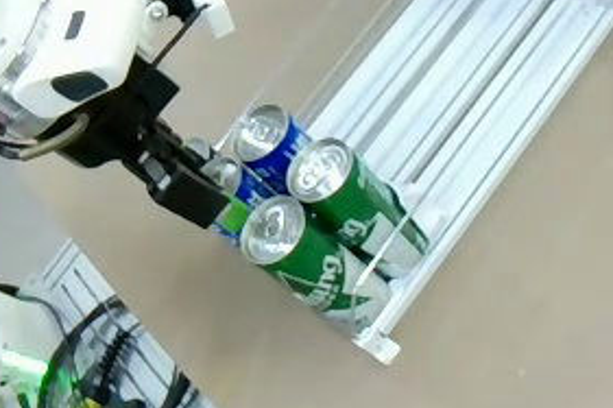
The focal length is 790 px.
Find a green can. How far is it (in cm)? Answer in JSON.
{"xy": [330, 180], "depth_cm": 53.1}
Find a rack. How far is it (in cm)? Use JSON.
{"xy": [448, 81], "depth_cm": 72.1}
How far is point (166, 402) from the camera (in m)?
0.846
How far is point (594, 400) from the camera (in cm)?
52.6
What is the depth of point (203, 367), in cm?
68.1
